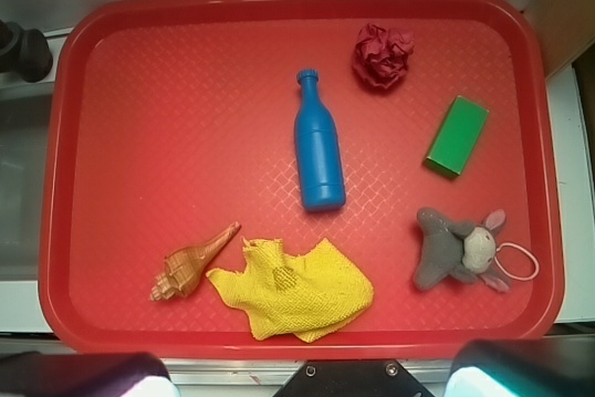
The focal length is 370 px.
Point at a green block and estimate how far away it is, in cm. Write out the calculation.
Position in the image: (457, 136)
Opposite edges: (438, 128), (474, 146)
Size in the image = √((474 − 438)² + (146 − 128)²) = 40 px
Actual size ≈ 3.1 cm
Distance from the camera = focal length × actual size ÷ size in the image = 370 × 3.1 ÷ 40 = 28.7 cm
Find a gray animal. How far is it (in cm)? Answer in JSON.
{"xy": [451, 251], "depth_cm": 26.3}
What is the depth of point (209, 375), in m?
0.288
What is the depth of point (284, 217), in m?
0.297
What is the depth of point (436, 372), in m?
0.279
